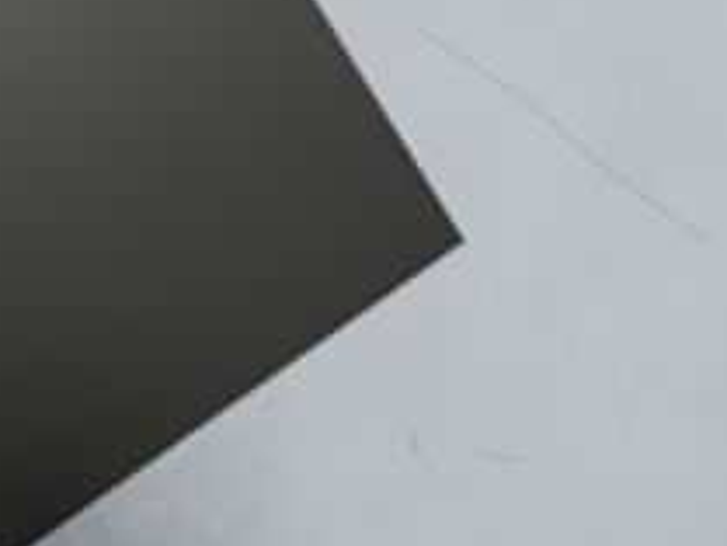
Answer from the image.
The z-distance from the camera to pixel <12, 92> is 20.3 centimetres.
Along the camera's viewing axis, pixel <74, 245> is 20.7 centimetres out.
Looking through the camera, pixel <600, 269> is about 22.9 centimetres away.
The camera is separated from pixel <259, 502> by 21.9 centimetres.
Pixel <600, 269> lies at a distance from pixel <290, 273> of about 4.4 centimetres.
